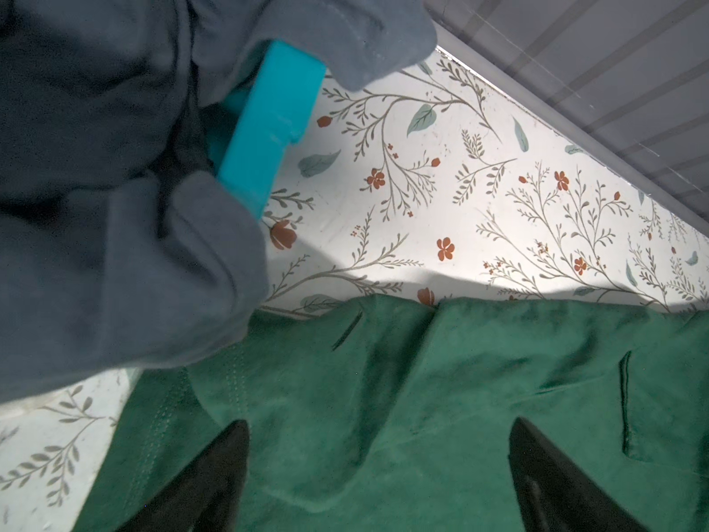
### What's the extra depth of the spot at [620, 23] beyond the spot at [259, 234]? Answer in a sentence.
Along the optical axis, the spot at [620, 23] lies beyond the spot at [259, 234] by 14 cm.

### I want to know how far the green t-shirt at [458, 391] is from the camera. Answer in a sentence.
The depth of the green t-shirt at [458, 391] is 20 cm.

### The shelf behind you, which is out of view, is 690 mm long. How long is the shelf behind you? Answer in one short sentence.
The shelf behind me is 690 mm long.

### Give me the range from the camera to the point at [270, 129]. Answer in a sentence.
The distance from the camera to the point at [270, 129] is 8 cm.

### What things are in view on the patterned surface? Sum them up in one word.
Clothes

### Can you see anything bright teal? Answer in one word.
Yes

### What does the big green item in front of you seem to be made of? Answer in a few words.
Soft cloth fabric

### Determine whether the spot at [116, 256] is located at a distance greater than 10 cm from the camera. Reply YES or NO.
NO

